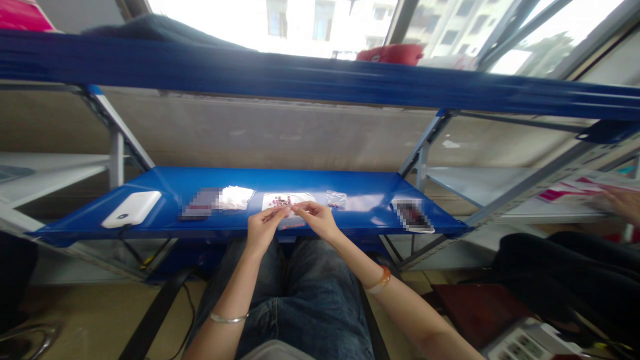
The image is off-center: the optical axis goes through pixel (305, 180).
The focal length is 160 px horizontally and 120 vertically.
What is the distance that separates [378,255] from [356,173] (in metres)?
0.485

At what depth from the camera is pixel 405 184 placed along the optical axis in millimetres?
810

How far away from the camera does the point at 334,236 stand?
0.969ft

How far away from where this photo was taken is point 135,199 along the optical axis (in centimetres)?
44.2

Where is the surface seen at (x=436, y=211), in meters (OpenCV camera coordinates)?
(0.452, 0.141, 0.551)

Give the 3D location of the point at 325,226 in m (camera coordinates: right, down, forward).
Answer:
(0.039, 0.115, 0.304)

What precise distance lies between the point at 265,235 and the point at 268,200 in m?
0.236

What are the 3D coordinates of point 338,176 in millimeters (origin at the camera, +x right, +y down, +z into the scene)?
(156, -31, 757)

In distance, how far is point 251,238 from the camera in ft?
0.948

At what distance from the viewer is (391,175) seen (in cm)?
78.7

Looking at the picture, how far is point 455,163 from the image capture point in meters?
1.024

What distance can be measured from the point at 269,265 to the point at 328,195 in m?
0.333

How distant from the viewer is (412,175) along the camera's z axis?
773mm

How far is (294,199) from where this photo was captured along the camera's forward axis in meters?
0.528

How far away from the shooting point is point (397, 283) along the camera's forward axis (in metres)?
0.264

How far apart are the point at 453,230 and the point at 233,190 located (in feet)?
2.322
